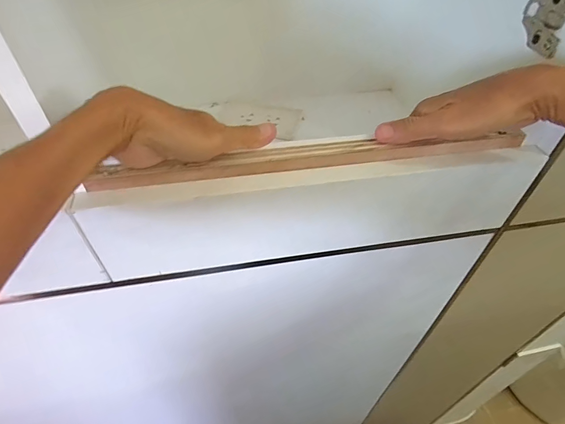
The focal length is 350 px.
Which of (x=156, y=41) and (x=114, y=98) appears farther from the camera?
(x=156, y=41)

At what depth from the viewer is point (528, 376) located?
126.1cm

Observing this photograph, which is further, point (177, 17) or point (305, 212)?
point (177, 17)

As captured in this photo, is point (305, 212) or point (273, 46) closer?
point (305, 212)

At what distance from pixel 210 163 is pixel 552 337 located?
133.2 cm

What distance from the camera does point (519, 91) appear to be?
0.270m

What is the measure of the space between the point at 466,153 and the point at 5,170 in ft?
1.176

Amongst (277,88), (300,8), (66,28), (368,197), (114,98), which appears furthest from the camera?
(277,88)

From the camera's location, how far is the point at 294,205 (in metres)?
0.393

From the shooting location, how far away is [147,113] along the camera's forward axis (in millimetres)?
254

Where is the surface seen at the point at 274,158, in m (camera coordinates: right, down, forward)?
(-0.007, -0.047, 0.309)

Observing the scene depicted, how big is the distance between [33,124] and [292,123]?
13.54 inches

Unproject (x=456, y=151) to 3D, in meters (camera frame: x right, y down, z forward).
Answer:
(0.168, -0.058, 0.337)

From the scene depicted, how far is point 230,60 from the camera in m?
0.566

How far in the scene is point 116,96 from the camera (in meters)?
0.245

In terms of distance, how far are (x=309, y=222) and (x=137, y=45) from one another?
406 mm

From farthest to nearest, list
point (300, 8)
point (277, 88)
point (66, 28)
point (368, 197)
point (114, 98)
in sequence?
1. point (277, 88)
2. point (300, 8)
3. point (368, 197)
4. point (66, 28)
5. point (114, 98)

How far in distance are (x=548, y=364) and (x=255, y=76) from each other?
1315 mm

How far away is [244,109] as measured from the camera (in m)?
0.536

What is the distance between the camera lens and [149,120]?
254mm

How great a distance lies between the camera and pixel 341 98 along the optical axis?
1.821 feet

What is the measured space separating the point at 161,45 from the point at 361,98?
32.7cm

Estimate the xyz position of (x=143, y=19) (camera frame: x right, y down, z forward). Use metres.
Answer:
(-0.214, -0.295, 0.539)
